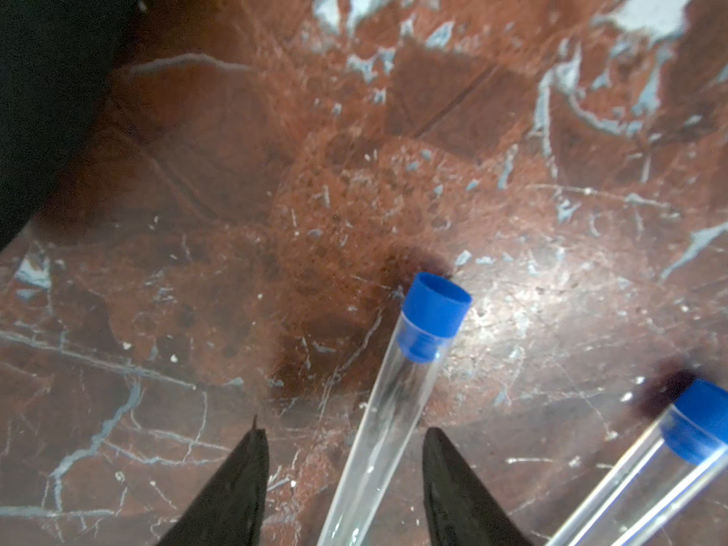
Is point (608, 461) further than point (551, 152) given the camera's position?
Yes

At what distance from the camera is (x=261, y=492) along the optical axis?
0.283 ft

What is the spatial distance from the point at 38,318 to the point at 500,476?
0.162m

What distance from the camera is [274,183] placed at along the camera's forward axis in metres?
0.078

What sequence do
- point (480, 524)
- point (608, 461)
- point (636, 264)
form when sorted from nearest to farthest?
point (480, 524)
point (636, 264)
point (608, 461)

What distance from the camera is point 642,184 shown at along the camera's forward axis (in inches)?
3.15

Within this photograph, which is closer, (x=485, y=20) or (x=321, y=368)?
(x=485, y=20)

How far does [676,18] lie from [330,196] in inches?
3.23

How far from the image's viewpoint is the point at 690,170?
0.079m

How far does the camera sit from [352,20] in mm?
68

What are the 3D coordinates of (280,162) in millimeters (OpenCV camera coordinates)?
(-22, -26, 77)

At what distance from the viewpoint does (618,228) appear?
8.3cm

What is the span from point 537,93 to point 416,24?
31mm

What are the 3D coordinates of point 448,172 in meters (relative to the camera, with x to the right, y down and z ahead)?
(0.021, -0.024, 0.078)

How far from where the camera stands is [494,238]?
0.084 m

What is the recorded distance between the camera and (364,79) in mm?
71

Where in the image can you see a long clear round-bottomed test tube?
[381,426]
